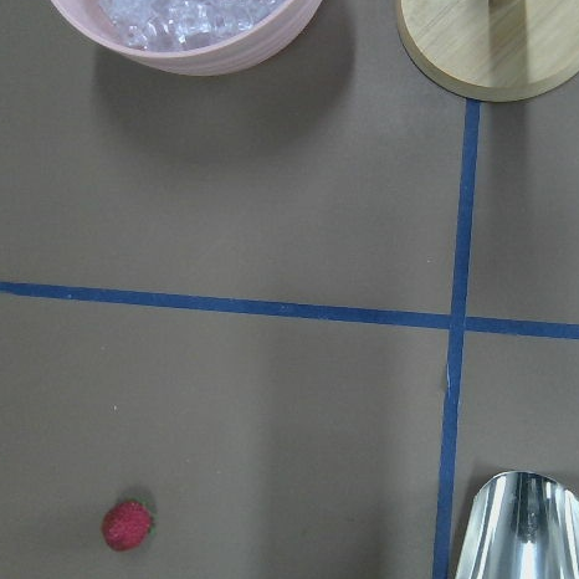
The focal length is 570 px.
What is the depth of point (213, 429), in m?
0.41
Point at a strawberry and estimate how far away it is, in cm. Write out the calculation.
Location: (127, 523)
Edges: (110, 510), (141, 541)
Span in the image = sqrt((141 - 110)^2 + (541 - 510)^2) = 44 px
Real span ≈ 2.9 cm
Distance = focal length * real span / span in the image = 570 * 2.9 / 44 = 37.6 cm
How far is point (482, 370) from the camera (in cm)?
38.8
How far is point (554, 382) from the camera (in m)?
0.38
